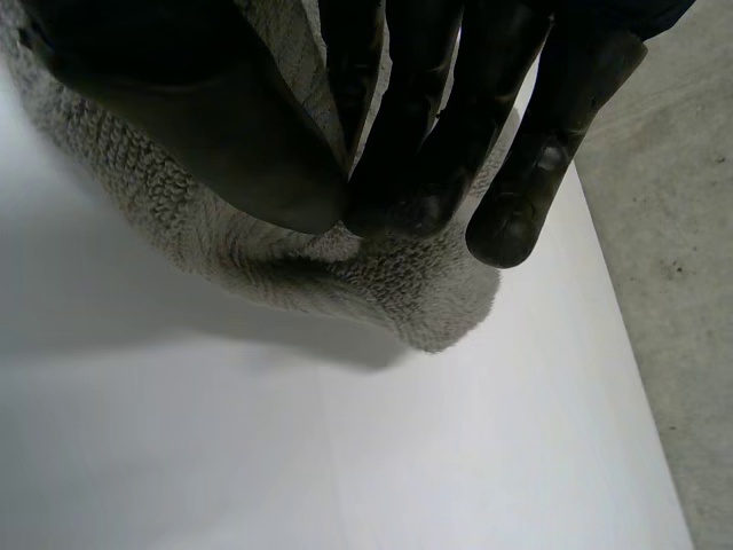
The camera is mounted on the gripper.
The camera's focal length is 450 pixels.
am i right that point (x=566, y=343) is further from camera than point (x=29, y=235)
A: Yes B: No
A: Yes
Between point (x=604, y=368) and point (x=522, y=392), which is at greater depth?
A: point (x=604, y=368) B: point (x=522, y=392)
A: point (x=604, y=368)
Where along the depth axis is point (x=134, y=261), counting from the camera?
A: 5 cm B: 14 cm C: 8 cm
B: 14 cm
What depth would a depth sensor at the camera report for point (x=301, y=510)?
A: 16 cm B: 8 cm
A: 16 cm
